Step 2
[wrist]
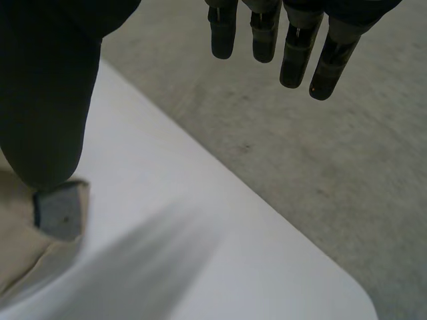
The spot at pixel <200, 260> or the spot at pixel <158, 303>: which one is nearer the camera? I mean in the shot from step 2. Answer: Between the spot at pixel <200, 260> and the spot at pixel <158, 303>, the lens is nearest to the spot at pixel <158, 303>.
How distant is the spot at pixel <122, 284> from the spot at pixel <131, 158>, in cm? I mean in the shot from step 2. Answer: The direct distance between the spot at pixel <131, 158> and the spot at pixel <122, 284> works out to 24.3 centimetres.
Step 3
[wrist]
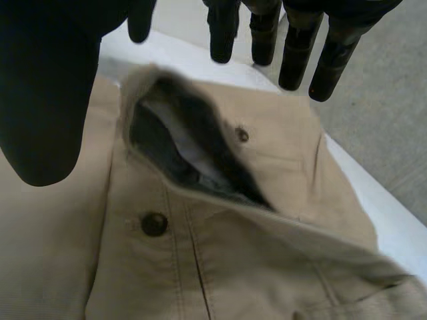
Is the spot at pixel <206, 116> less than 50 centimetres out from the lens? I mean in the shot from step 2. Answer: nope
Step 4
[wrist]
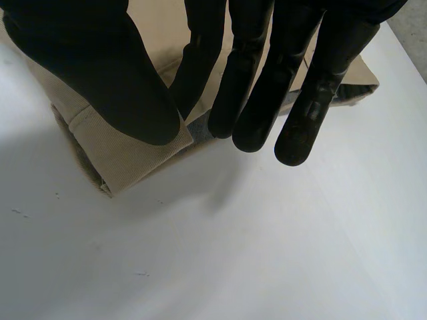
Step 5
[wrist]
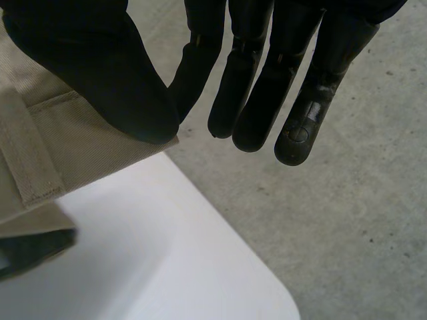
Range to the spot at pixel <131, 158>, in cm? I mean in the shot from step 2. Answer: The depth at the spot at pixel <131, 158> is 47.4 centimetres.
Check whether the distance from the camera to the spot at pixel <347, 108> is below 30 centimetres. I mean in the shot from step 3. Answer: nope
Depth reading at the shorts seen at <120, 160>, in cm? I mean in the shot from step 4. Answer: The distance between the lens and the shorts seen at <120, 160> is 13.0 centimetres.
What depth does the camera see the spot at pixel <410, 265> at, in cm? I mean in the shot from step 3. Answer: Seen from the camera, the spot at pixel <410, 265> lies at a depth of 41.1 centimetres.
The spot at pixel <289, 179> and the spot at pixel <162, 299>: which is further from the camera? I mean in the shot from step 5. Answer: Between the spot at pixel <289, 179> and the spot at pixel <162, 299>, the one lying at greater depth is the spot at pixel <289, 179>.
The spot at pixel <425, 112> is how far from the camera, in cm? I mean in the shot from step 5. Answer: In camera coordinates, the spot at pixel <425, 112> has a depth of 49.9 centimetres.
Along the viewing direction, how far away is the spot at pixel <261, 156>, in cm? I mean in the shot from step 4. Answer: The camera is separated from the spot at pixel <261, 156> by 20.9 centimetres.
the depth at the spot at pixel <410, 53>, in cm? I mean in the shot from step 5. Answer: From where the picture was taken, the spot at pixel <410, 53> is about 49.2 centimetres away.
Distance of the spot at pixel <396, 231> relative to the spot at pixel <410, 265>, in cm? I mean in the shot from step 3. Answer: The distance separating the spot at pixel <410, 265> and the spot at pixel <396, 231> is roughly 7.8 centimetres.
